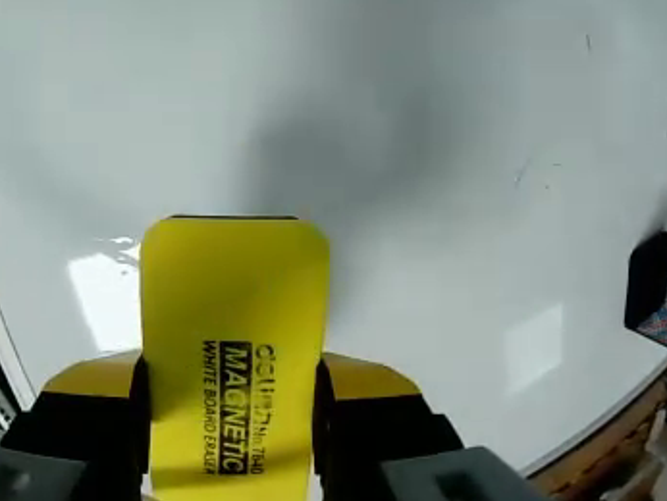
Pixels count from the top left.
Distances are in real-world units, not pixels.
how far is it the point at [311, 168] to the point at [480, 207]

0.106 m

Does the gap between the lens and the point at [480, 207] exceed 0.1 m? Yes or no?

Yes

Say the depth of the point at [234, 212].

0.202 m

Estimate how far from the lens the point at [425, 85] is.

0.210 m

I need to know which of the point at [490, 305] and the point at [145, 22] is farther from the camera.

The point at [490, 305]

Depth to the point at [486, 197], please.

0.233 m

Need depth of the point at [311, 168] from the camera.

0.206 m

